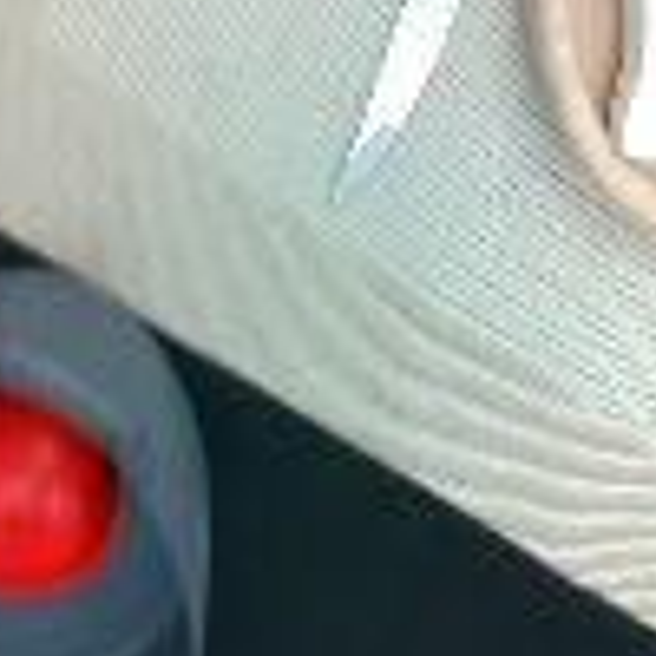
[INFO] the small grey handled pot seen at (101, 619) depth value: 10.5 in
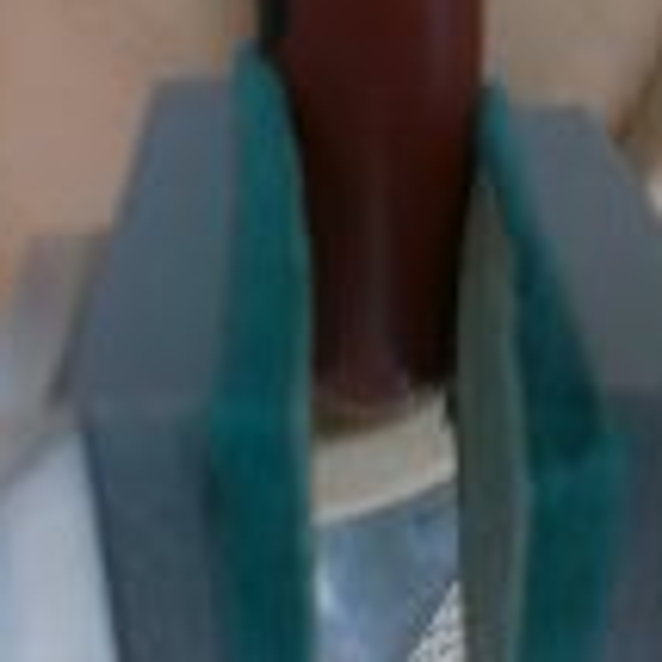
[INFO] the spot at pixel (318, 133) depth value: 2.5 in
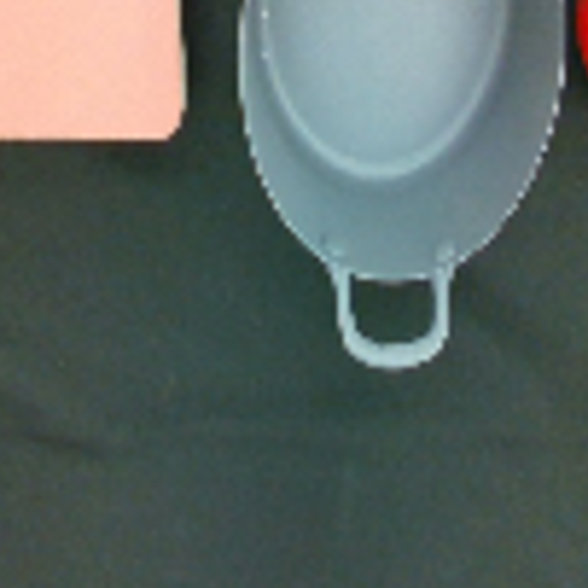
[INFO] the grey pot seen at (398, 84) depth value: 12.7 in
